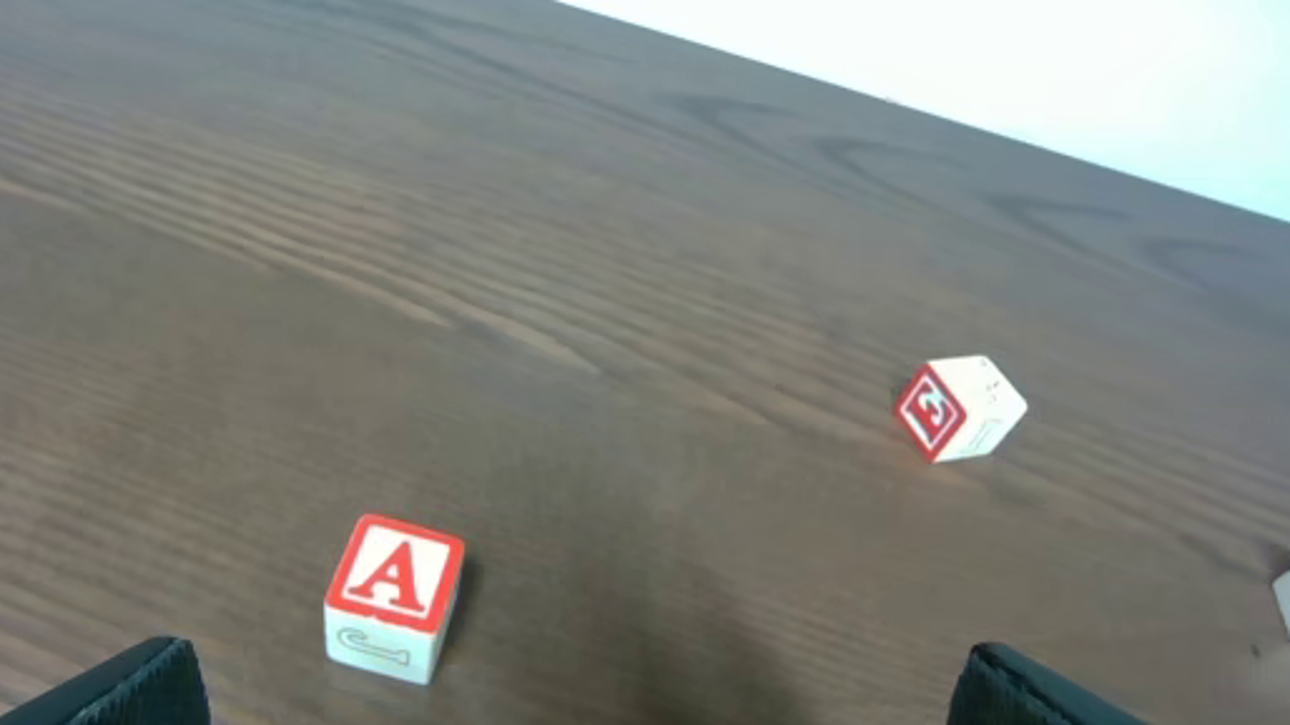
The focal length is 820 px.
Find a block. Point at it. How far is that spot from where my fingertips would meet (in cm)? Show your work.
Where the fingertips would meet: at (562, 684), depth ≈ 9.5 cm
Block: at (395, 585), depth ≈ 21.2 cm
Ahead = object depth - fingertip depth = 21.2 - 9.5 = 11.7 cm
Right of the fingertips ≈ -4.5 cm
Down from the fingertips ≈ 1.6 cm
Distance = √(ahead² + right² + down²) = √(11.7² + (-4.5)² + 1.6²) = 12.6 cm
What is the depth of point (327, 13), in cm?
48.8
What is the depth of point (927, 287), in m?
0.41
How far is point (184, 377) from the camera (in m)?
0.28
